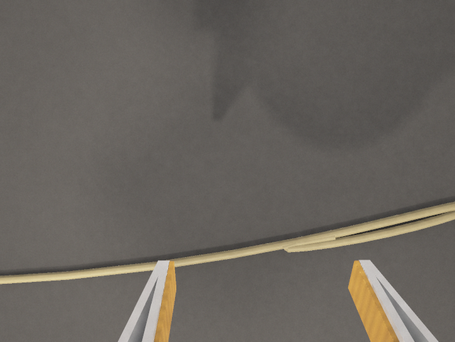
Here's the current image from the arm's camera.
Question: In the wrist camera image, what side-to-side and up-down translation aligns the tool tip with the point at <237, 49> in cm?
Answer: Left by 0.3 cm; up by 3.9 cm

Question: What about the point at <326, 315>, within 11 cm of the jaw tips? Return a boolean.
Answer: True

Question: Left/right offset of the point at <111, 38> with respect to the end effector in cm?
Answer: Left by 6.0 cm

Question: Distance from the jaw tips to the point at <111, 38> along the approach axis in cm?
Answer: Approx. 10.3 cm

